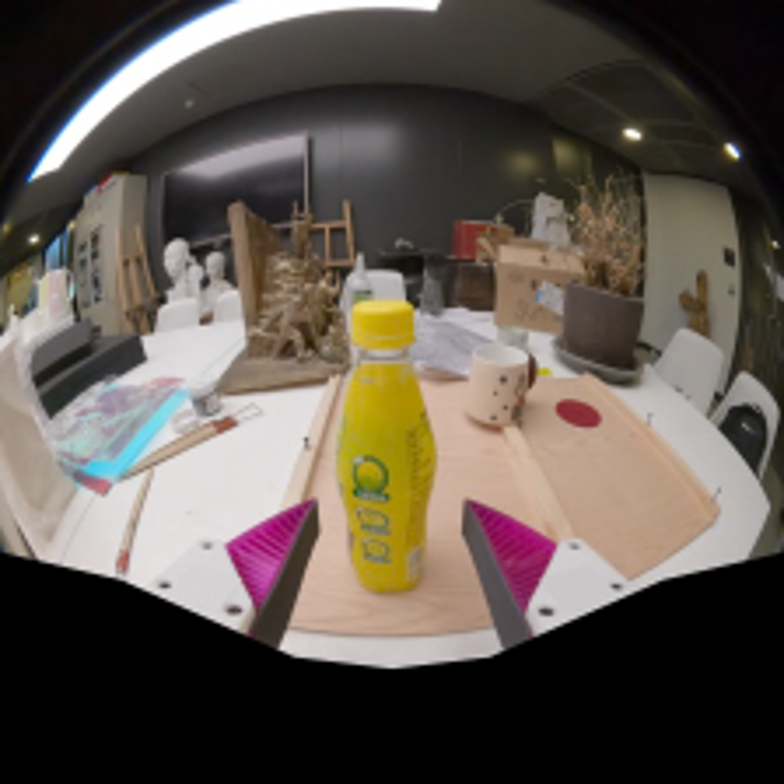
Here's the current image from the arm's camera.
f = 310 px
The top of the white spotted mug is 10 centimeters above the table.
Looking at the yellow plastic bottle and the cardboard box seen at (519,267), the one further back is the cardboard box.
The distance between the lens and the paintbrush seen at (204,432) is 42 centimeters.
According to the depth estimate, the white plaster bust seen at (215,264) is 200 centimeters from the camera.
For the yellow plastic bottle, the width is 5 centimeters.
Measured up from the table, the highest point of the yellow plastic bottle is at 23 centimeters.
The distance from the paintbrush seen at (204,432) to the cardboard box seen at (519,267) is 94 centimeters.
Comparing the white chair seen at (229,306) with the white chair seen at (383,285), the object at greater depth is the white chair seen at (383,285).
